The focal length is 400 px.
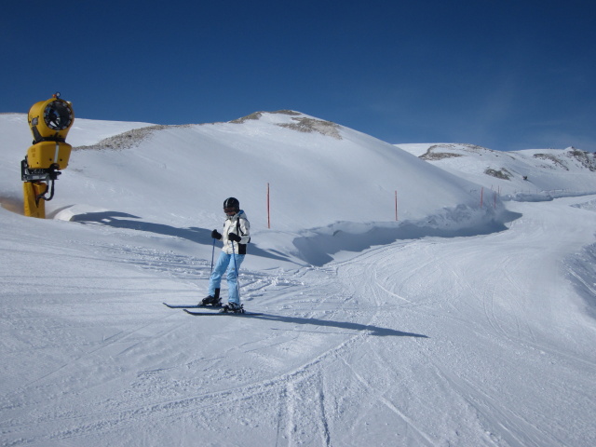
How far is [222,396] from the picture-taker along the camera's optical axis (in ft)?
12.2

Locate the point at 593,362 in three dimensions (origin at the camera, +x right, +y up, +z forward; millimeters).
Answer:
(4304, -2026, 5867)

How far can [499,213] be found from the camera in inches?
1122

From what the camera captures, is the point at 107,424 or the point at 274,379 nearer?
the point at 107,424

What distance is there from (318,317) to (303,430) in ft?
11.3

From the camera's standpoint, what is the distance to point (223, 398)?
3.68 meters

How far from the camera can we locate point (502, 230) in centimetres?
2450

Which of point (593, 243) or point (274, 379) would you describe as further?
point (593, 243)

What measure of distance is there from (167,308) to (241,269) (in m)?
3.54

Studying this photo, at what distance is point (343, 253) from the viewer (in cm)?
1433

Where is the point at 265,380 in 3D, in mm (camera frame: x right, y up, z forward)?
(-329, -1607, 4129)

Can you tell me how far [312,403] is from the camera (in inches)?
148

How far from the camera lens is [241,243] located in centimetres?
611

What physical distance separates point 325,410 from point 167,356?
187 centimetres

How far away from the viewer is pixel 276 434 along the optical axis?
3.23 meters

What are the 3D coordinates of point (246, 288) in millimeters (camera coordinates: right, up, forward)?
(-1051, -1316, 8195)

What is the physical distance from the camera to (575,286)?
10.1 m

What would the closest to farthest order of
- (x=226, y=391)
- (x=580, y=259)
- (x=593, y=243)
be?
(x=226, y=391) < (x=580, y=259) < (x=593, y=243)

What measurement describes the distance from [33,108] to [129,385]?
9.47 meters

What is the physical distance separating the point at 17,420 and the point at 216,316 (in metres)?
3.21

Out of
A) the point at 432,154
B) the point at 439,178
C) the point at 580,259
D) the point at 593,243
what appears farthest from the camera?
the point at 432,154

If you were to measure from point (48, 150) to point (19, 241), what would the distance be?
10.4ft

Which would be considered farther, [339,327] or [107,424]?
[339,327]
